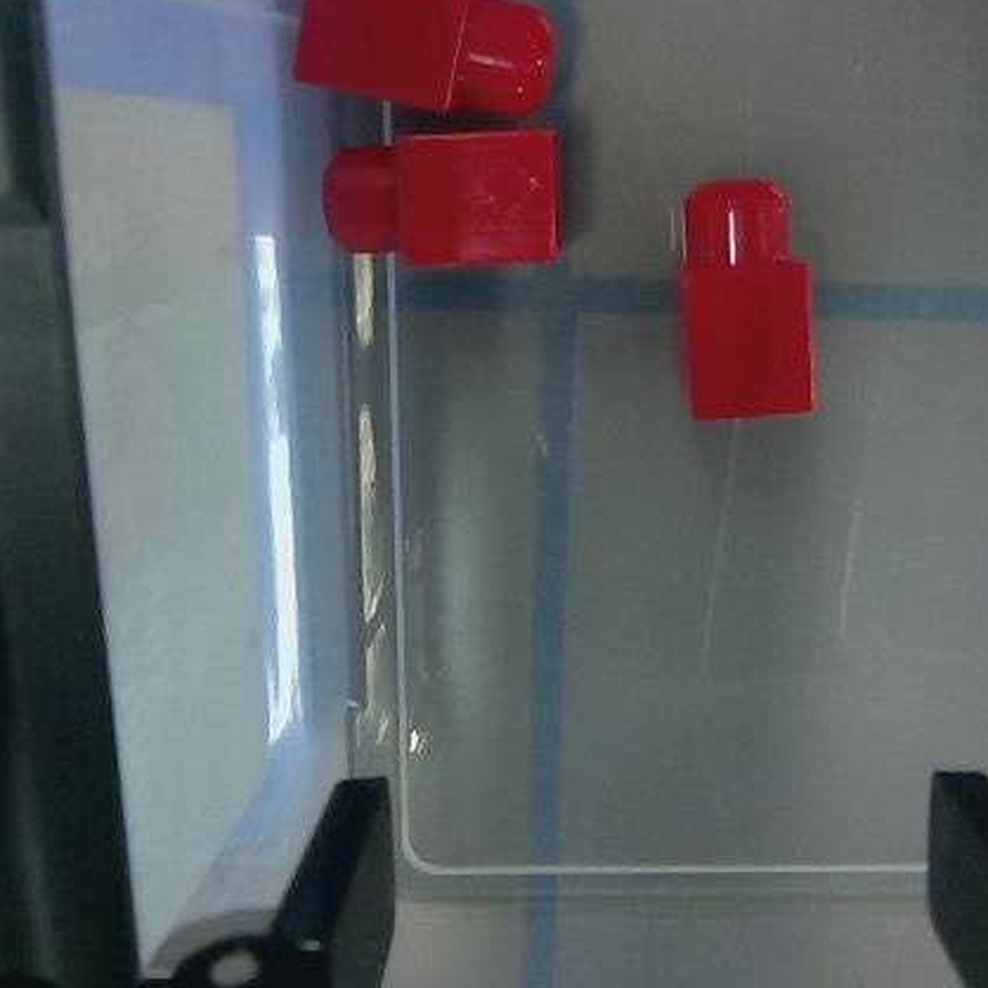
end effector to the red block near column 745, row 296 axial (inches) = 4
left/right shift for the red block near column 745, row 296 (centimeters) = 3 right
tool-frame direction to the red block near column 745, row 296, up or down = up
